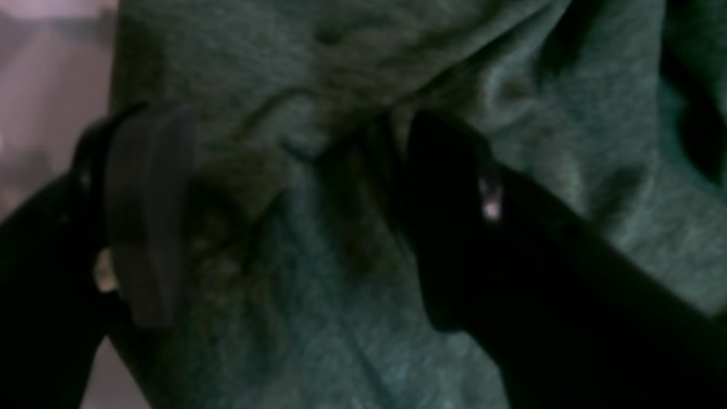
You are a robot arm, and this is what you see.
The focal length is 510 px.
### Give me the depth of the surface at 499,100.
~125 mm

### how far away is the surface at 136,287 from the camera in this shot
~85 mm

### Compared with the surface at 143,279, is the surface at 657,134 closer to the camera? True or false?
False

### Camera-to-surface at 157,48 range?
~116 mm

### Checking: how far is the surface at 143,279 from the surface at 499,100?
~89 mm

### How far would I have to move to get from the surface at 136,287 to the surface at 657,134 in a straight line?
~120 mm

